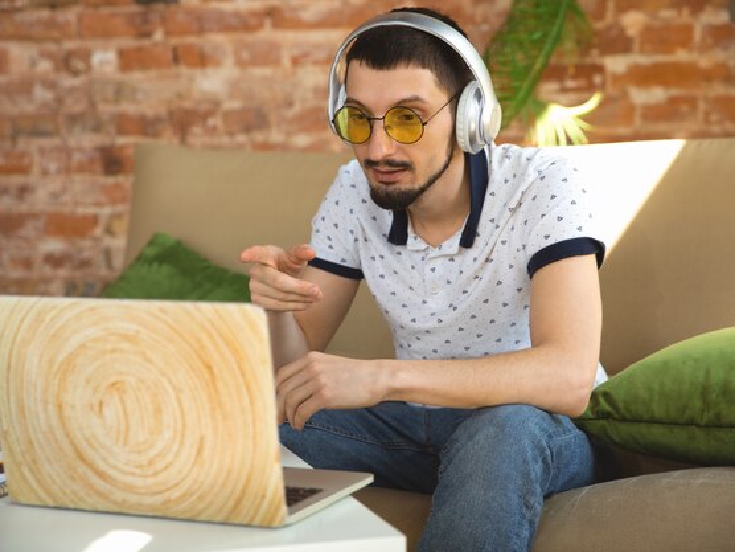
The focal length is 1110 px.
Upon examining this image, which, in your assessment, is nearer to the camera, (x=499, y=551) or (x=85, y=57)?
(x=499, y=551)

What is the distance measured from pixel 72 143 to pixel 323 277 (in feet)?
5.08

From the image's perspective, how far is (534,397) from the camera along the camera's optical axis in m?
1.61

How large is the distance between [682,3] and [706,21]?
0.08 meters

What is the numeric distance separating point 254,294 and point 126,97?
5.83 feet

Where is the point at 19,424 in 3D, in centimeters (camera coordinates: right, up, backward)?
(-36, -15, -113)

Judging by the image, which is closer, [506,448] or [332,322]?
[506,448]

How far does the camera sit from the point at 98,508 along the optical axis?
3.76 feet

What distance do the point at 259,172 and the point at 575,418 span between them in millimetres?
1054

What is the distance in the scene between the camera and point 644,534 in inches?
60.9

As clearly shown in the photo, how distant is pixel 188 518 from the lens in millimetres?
1102

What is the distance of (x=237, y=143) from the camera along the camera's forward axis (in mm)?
3259

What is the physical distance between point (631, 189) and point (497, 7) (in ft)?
3.55

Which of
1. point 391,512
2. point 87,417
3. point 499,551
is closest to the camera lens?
point 87,417

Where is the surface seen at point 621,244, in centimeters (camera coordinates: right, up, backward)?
(51, 6, -220)

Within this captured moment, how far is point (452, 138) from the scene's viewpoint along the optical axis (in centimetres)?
186

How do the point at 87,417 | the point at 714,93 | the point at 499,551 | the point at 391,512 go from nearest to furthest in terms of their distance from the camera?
the point at 87,417 < the point at 499,551 < the point at 391,512 < the point at 714,93

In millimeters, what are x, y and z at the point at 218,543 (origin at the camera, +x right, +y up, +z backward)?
(-139, -249, -1031)

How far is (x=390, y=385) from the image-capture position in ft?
4.92

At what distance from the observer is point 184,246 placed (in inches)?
99.1

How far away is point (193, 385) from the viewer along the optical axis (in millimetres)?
1029

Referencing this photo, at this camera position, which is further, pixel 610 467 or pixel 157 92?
pixel 157 92

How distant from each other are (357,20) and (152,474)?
89.6 inches
